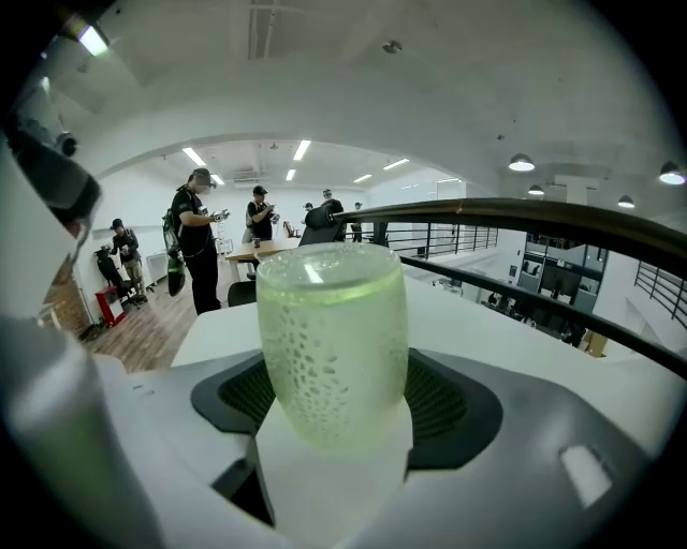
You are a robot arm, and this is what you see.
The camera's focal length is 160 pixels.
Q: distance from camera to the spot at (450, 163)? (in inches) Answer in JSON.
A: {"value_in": 111.3}
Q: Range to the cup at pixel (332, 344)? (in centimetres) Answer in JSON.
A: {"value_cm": 5.2}
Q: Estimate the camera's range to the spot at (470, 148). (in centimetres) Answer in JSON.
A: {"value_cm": 266.2}
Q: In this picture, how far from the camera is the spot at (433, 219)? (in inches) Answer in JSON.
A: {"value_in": 19.6}
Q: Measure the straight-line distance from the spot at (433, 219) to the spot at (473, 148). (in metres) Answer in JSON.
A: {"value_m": 4.564}
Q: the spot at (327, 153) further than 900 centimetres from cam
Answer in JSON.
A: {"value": false}
